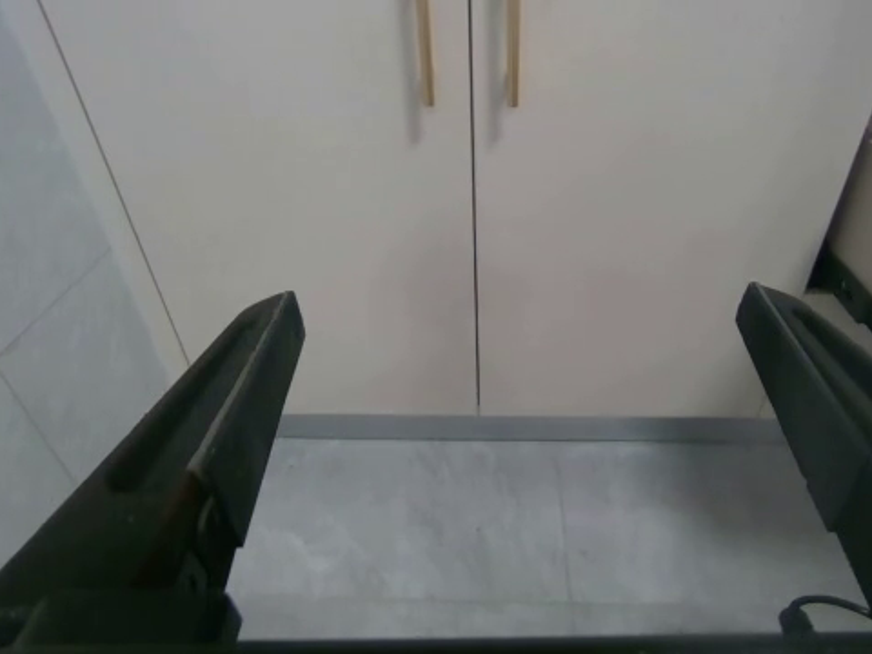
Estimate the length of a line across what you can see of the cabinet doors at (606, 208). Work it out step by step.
Physical span ≈ 40.0 cm
Edges: (476, 208), (832, 208)
Apparent span = 832 - 476 = 356 px
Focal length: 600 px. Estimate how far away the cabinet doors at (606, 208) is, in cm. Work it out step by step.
Depth = focal length * physical span / apparent span = 600 * 40.0 / 356 = 67.4 cm
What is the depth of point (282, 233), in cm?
69.9
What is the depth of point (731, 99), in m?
0.589
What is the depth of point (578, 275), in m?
0.730
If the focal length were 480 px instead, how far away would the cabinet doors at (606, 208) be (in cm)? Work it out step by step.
Depth = focal length * physical span / apparent span = 480 * 40.0 / 356 = 53.9 cm
